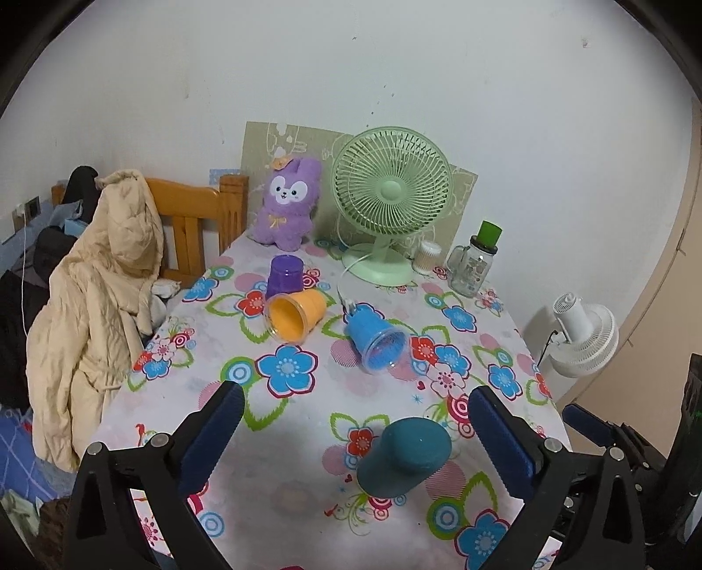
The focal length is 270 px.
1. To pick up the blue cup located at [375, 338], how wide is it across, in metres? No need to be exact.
0.06 m
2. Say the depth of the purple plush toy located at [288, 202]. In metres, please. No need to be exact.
0.56 m
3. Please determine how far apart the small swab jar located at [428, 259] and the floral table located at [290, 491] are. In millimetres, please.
586 mm
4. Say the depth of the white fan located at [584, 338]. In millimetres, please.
636 mm
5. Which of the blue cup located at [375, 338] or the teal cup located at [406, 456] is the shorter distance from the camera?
The teal cup
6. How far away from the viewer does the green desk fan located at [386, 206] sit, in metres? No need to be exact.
0.45 m
